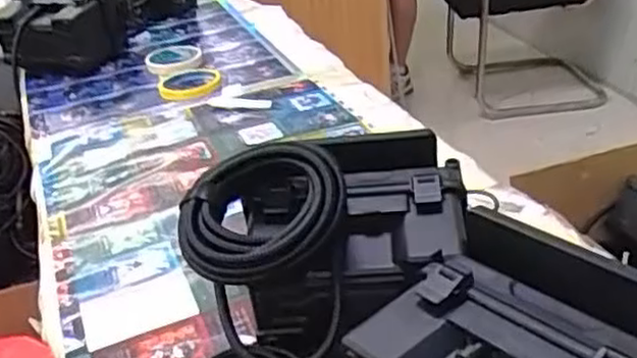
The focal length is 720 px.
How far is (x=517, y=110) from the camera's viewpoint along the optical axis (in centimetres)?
252.8

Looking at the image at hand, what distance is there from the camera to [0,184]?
4.149 feet

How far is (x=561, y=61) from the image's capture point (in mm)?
2682

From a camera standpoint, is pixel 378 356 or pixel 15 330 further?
pixel 15 330

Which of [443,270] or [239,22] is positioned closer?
[443,270]

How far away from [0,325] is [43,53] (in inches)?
16.28

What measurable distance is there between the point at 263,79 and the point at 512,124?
1575 millimetres

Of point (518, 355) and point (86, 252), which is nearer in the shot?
point (518, 355)

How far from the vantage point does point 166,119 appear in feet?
3.166

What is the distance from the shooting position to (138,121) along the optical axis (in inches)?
37.84

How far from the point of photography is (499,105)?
267.1cm

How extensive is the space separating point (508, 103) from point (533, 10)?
1.181 feet

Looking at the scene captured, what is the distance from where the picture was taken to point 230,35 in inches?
49.52

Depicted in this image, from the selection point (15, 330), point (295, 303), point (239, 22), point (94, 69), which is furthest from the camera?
point (239, 22)

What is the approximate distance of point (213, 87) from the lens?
1.029 m

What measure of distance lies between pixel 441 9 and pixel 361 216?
95.13 inches

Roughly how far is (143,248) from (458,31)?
2136 mm

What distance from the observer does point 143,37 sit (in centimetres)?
126.5

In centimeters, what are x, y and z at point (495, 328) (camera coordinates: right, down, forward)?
(10.1, 8.5, 40.7)

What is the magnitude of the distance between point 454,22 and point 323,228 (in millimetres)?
2248

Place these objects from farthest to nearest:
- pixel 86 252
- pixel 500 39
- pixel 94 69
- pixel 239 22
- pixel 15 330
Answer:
1. pixel 500 39
2. pixel 239 22
3. pixel 94 69
4. pixel 15 330
5. pixel 86 252

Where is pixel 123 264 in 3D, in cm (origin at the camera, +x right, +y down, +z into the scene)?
(-18.0, 7.9, 67.7)

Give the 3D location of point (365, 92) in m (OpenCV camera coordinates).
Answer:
(0.063, -0.117, 0.973)
